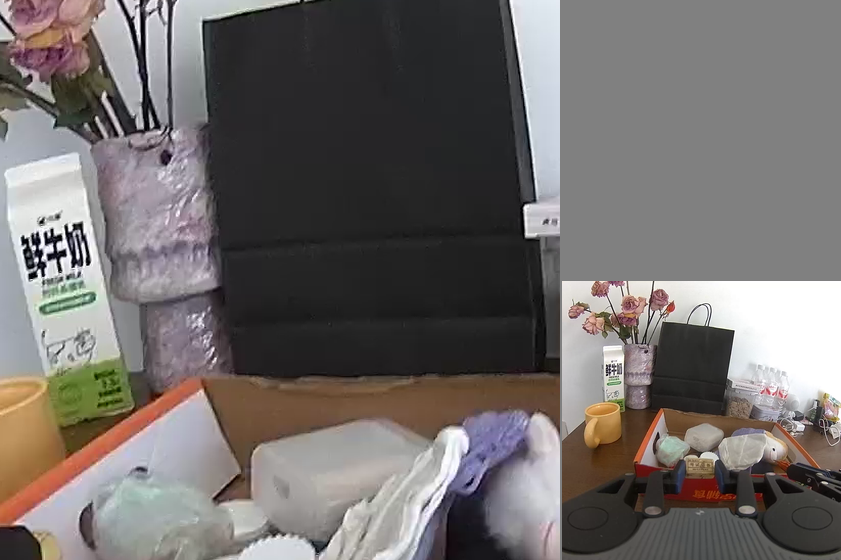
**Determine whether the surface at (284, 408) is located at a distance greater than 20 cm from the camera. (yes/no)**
Yes

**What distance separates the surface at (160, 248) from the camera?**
Around 65.1 cm

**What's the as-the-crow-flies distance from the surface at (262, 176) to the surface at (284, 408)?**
Around 22.9 cm

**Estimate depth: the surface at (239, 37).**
Around 60.9 cm

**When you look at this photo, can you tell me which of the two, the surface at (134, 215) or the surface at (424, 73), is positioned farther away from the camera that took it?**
The surface at (134, 215)

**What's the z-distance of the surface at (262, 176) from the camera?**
Around 61.7 cm

